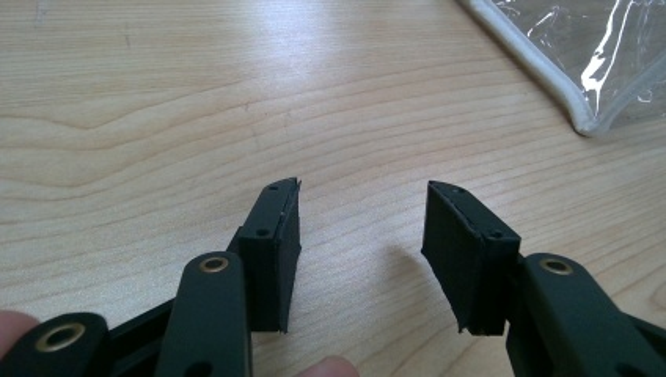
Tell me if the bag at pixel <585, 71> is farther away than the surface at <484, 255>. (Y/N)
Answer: Y.
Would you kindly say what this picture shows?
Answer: The picture shows the two black jaws of an open gripper over a light wood-grain surface, with part of a clear plastic item at the edge of the view.
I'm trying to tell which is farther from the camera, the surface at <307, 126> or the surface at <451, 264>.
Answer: surface at <307, 126>
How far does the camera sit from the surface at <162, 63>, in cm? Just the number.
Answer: 14.5
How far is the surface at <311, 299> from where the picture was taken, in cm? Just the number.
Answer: 10.1
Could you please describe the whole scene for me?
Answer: A black gripper with two open jaws reaches in from the bottom of the view above a light wood-grain surface, and there is nothing held between the jaws. A clear, shiny plastic item with a pale edge lies in the upper right, and bits of what look like a person's fingers show along the bottom edge.
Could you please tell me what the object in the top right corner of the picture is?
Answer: It appears to be a clear plastic bag or pouch with a whitish edge.
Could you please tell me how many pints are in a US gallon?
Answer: Eight pints
